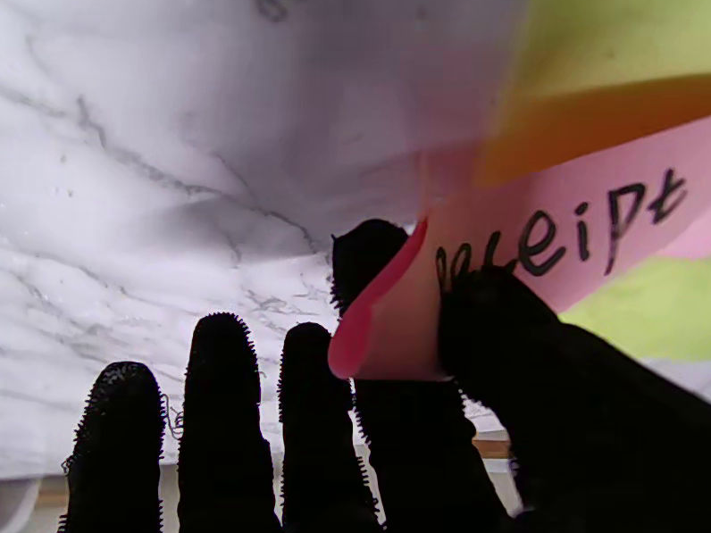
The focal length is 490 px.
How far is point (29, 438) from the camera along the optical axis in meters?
0.355

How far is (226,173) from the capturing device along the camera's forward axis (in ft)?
0.427

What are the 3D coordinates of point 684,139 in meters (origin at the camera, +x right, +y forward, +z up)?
(0.077, 0.117, 0.030)

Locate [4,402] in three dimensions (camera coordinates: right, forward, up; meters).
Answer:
(-0.210, 0.281, -0.081)

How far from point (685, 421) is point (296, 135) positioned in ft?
0.319

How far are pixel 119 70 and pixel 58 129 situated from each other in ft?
0.080

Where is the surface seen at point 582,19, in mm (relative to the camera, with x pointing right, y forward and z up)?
(45, 100, 49)

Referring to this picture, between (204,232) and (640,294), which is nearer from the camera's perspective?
(204,232)

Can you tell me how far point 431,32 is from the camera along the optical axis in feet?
0.329

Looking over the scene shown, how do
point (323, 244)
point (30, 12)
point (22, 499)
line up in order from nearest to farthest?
1. point (30, 12)
2. point (323, 244)
3. point (22, 499)

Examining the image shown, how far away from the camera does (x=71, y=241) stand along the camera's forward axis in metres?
0.151

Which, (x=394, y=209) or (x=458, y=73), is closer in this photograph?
(x=458, y=73)

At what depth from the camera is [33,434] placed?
34.6cm

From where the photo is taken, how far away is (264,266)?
171 millimetres

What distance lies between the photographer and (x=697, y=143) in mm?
117

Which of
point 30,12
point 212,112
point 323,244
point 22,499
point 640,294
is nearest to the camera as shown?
point 30,12

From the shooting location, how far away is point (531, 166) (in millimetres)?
137

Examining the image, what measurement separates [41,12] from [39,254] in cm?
8.9

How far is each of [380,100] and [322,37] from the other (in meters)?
0.020

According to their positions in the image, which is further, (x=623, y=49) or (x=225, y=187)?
(x=225, y=187)

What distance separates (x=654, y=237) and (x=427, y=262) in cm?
7.2

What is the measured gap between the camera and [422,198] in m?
0.145
